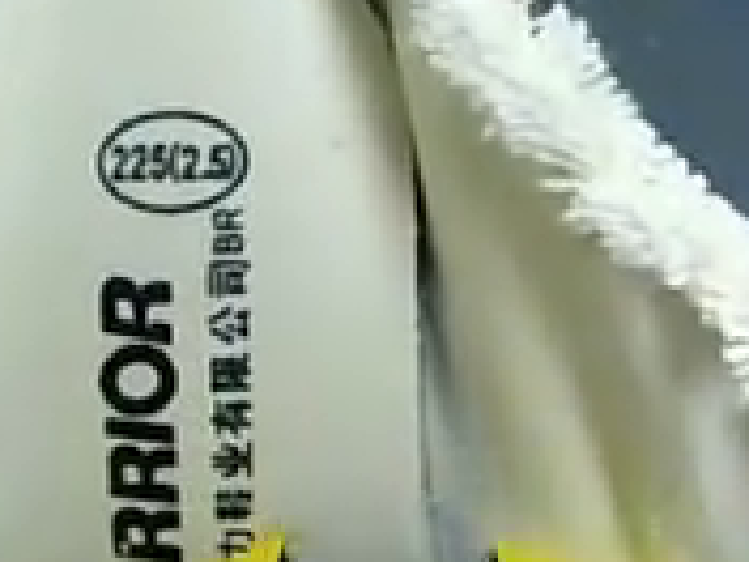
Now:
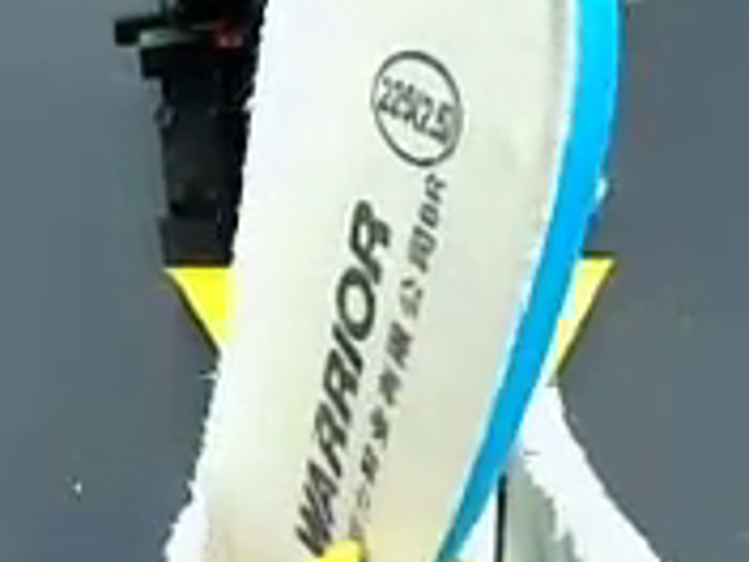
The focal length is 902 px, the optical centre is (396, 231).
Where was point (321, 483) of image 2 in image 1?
moved
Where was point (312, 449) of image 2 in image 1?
moved
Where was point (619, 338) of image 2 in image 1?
out of view
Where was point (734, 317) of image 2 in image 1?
out of view
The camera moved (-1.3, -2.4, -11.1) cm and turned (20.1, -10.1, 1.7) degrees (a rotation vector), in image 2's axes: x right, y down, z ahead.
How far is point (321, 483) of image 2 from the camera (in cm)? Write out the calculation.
In image 1: it moved, so can't triangulate
Depth by eye ≈ 11.8 cm
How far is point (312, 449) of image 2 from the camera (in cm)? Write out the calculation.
In image 1: it moved, so can't triangulate
Depth by eye ≈ 11.9 cm
